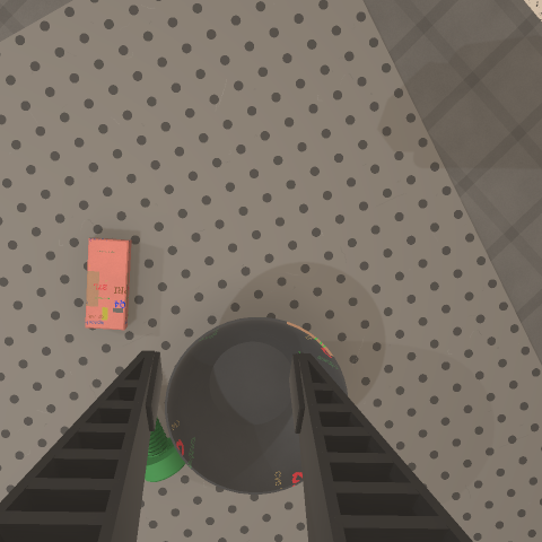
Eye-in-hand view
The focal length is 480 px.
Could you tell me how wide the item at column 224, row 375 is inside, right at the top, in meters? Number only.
0.100
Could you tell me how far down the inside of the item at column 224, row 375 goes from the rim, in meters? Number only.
0.040
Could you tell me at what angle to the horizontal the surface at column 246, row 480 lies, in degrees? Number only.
71
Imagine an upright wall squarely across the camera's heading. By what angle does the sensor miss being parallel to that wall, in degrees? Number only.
81
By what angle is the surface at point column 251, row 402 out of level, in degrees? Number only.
0
